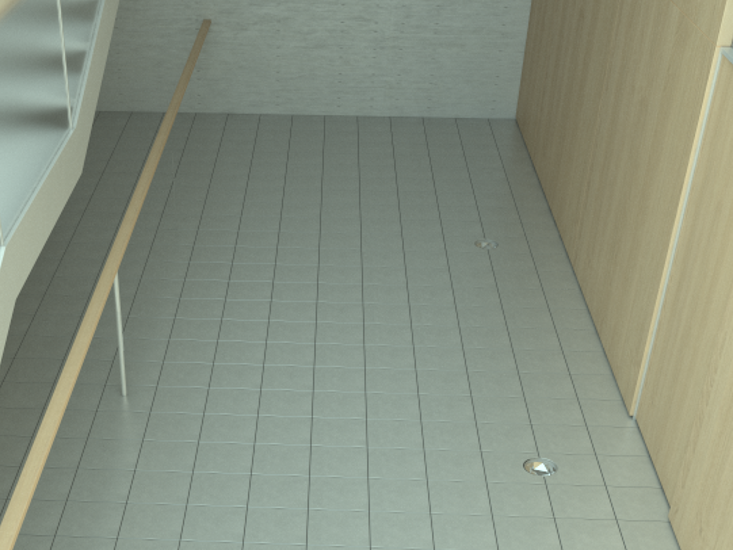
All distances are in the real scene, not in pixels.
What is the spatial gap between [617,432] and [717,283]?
1326mm

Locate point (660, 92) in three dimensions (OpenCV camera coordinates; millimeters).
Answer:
(1626, -948, 7196)

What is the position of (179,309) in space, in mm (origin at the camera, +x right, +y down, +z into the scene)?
(-1294, 228, 8176)

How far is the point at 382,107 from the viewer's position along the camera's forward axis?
12408 millimetres

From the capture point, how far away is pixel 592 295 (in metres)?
8.34

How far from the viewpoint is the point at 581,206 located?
8.98m

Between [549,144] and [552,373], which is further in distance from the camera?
[549,144]

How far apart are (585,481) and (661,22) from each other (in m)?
2.66

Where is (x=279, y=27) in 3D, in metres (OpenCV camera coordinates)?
(-0.86, -2.26, 12.10)

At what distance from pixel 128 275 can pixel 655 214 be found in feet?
12.3

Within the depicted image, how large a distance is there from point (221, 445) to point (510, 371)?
2.02 metres

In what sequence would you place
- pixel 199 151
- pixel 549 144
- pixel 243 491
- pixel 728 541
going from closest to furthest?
pixel 728 541 < pixel 243 491 < pixel 549 144 < pixel 199 151

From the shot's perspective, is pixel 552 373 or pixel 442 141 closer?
pixel 552 373

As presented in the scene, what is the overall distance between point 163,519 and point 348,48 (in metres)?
7.20

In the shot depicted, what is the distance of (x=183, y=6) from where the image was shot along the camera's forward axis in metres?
12.0

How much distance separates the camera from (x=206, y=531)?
18.9 feet

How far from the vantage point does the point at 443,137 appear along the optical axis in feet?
39.0

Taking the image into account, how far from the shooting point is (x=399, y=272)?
8.90m

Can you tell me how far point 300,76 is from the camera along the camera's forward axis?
12272 millimetres

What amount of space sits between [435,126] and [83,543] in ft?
24.3

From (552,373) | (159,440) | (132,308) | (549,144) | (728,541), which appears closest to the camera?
(728,541)

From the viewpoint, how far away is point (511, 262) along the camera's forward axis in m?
9.17
